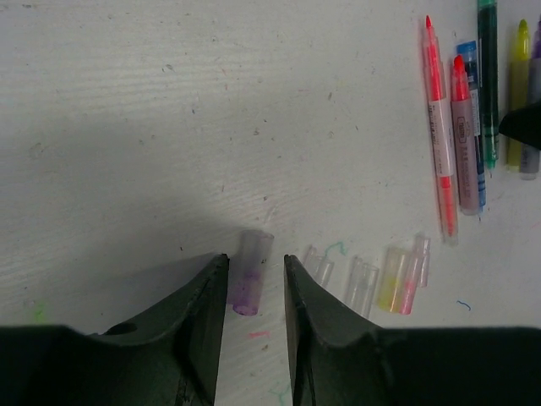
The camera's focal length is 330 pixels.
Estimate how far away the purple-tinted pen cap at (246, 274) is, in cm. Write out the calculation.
True size ≈ 4.3 cm
Opposite edges: (238, 313), (256, 229)
Size in pixels = √((256 - 238)² + (313 - 229)²) = 86 px
Distance from the camera = focal length · true size / size in pixels = 330 · 4.3 / 86 = 16.5 cm
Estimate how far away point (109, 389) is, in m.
0.04
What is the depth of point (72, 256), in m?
0.12
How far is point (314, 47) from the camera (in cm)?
15.3
